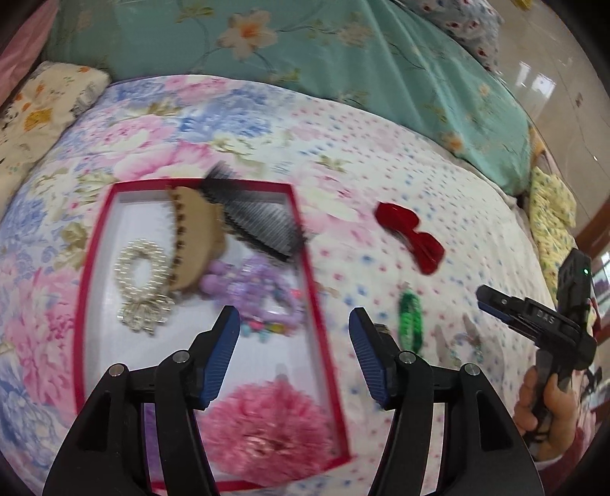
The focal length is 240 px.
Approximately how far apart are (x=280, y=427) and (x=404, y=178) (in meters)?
0.439

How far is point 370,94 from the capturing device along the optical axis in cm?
40.6

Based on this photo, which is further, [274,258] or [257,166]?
[257,166]

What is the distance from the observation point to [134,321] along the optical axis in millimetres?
162

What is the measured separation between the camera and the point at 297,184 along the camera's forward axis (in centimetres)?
30.5

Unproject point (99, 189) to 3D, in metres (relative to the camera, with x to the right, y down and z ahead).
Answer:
(-0.245, -0.077, 0.214)

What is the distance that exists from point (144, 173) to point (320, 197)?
235 mm

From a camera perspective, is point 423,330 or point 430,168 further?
point 430,168

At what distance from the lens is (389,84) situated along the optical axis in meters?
0.383

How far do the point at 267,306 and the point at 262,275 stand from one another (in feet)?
0.093

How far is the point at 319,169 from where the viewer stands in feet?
1.114

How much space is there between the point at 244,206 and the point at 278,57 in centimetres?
32.4

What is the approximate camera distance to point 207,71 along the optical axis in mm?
332

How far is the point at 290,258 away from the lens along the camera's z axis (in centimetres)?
22.1

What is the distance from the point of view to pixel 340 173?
35.7 cm

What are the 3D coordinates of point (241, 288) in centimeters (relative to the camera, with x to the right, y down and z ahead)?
(-4.2, 3.1, 18.5)

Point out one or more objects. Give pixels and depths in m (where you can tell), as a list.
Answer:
- pink fluffy scrunchie (266, 424): 0.129 m
- pearl hair tie (142, 282)
- flowered bedspread (400, 152): 0.445 m
- red box (95, 267): 0.163 m
- black comb (259, 221): 0.239 m

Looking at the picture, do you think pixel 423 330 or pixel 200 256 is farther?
pixel 423 330
